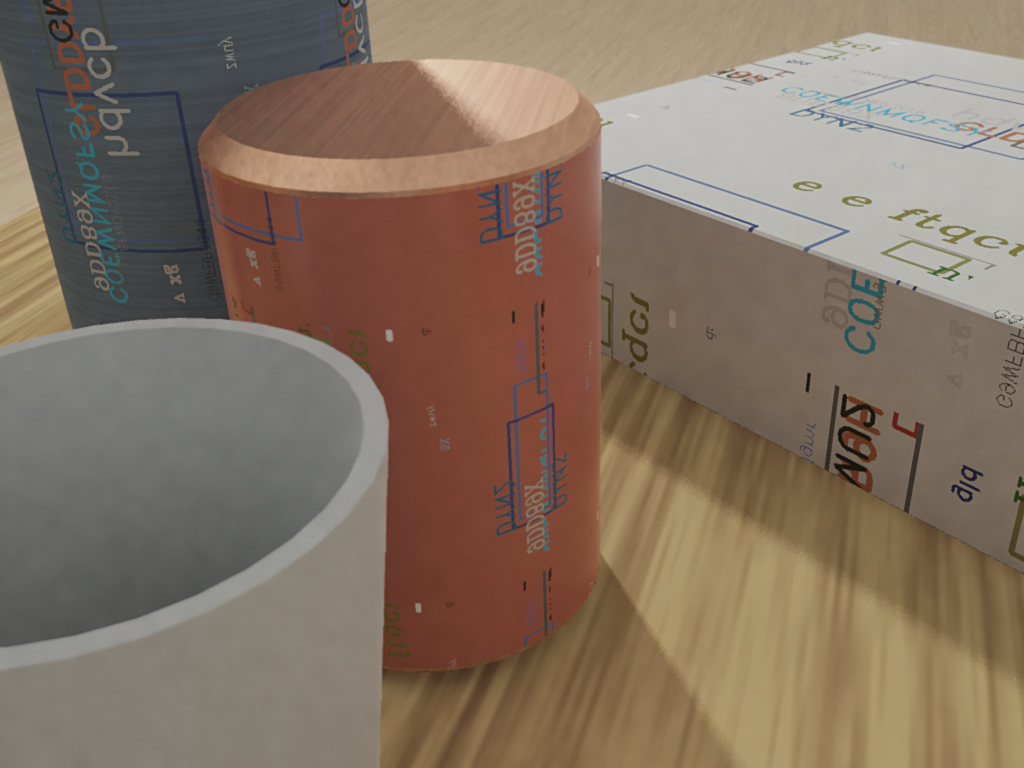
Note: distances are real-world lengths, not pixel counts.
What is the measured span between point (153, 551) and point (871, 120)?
0.273 metres

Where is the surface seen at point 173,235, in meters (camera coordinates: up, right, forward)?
(0.034, -0.077, 0.247)

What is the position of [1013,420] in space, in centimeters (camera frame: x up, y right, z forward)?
(-0.8, 10.8, 23.3)

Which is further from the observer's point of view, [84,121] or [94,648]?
[84,121]

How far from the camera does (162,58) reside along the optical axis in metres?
0.228

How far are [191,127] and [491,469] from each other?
0.104 m

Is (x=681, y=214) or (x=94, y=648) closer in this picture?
(x=94, y=648)

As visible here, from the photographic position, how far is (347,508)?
119mm

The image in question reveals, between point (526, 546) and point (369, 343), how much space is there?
0.055 meters

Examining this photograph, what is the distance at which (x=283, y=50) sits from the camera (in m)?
0.238

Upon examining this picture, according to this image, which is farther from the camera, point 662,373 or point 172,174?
point 662,373

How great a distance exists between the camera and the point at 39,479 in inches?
6.37

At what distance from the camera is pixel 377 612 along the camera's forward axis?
0.138 metres

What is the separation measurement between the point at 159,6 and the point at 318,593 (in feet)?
0.507

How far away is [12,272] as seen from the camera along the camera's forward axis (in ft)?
1.375

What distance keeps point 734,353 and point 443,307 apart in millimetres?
135

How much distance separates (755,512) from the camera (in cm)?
26.8

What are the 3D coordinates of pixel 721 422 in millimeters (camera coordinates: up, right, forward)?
(-11, 59, 305)

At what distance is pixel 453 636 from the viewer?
0.216 m

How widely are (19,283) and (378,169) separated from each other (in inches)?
11.46

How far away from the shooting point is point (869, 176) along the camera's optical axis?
0.305 m

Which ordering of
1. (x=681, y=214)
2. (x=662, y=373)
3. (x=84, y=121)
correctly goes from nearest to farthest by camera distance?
(x=84, y=121)
(x=681, y=214)
(x=662, y=373)

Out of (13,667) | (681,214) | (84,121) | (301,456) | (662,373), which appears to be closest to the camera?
(13,667)
